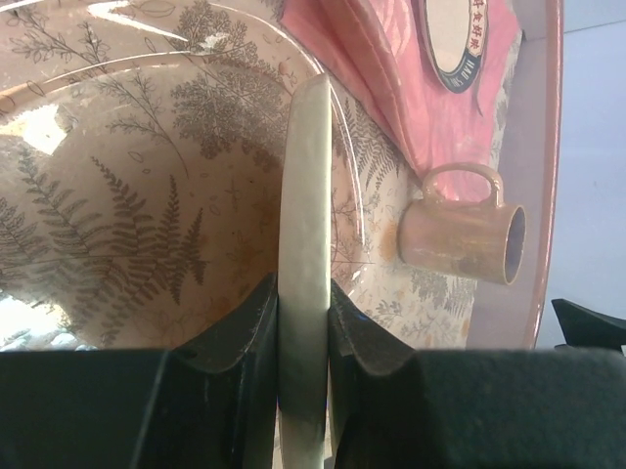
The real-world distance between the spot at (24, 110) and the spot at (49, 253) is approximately 2.5in.
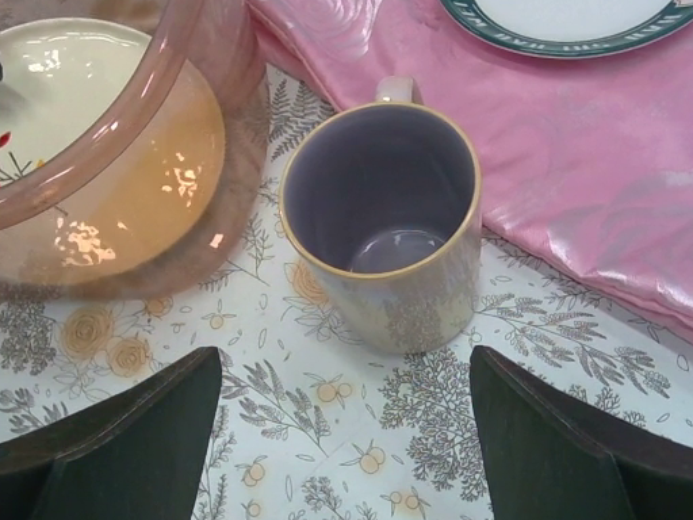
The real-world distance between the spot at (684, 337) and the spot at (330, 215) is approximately 7.4in.
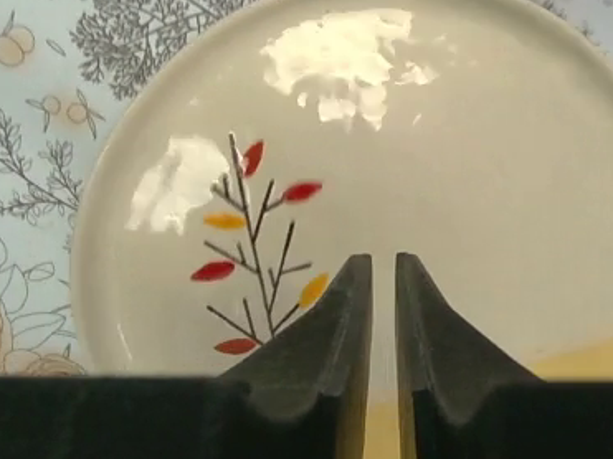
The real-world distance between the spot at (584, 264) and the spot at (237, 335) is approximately 5.1in.
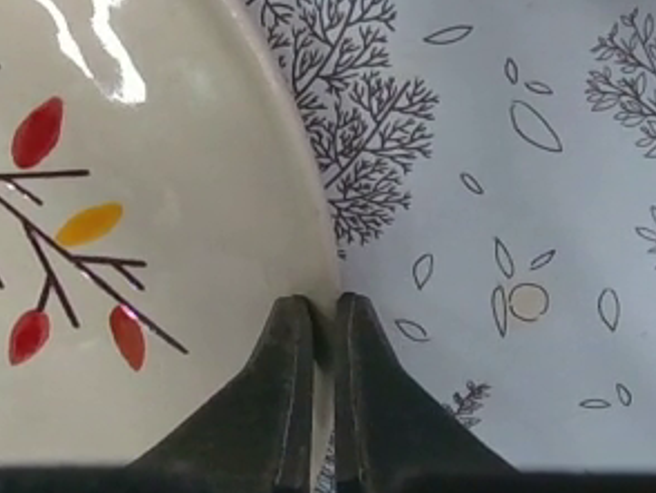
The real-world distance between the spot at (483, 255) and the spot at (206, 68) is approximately 2.2in.
